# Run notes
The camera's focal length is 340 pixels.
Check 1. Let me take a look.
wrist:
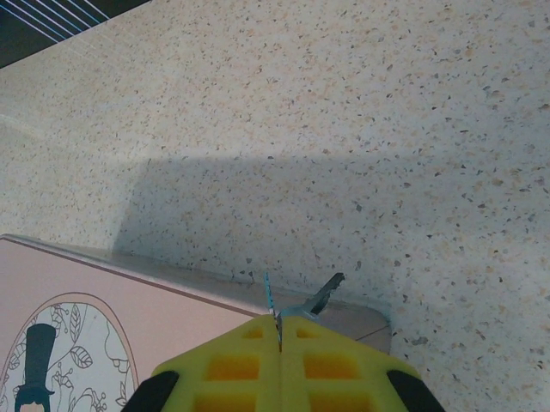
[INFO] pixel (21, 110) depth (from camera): 453mm
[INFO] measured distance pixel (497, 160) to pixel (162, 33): 306mm
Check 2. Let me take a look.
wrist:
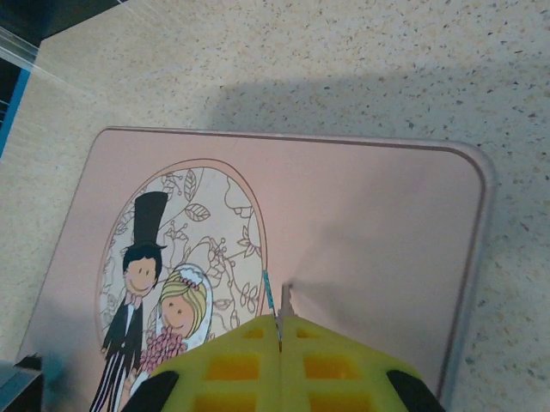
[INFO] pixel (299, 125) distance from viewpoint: 251mm
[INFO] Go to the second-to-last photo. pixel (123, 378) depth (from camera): 134mm
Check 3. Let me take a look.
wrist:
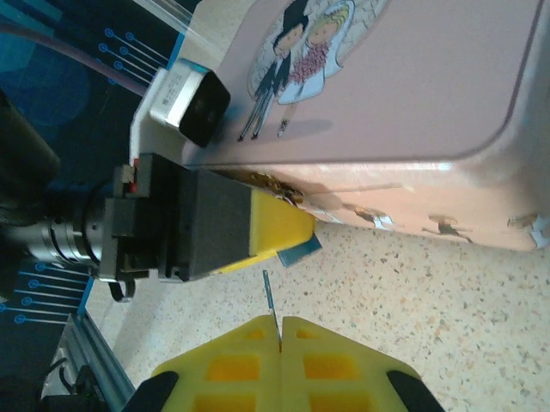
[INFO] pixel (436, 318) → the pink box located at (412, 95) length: 130mm
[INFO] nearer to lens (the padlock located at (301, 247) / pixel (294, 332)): pixel (294, 332)
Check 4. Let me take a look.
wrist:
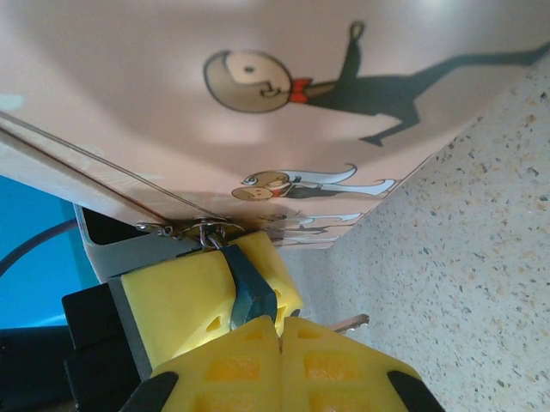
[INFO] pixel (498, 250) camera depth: 149mm
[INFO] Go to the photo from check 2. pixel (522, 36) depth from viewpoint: 185mm
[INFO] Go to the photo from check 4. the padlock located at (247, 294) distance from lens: 93mm
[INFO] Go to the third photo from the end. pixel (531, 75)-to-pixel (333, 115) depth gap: 60mm
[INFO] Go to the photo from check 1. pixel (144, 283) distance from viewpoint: 139mm
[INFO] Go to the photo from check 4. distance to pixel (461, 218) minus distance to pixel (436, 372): -52mm
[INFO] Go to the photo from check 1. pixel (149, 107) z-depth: 308mm
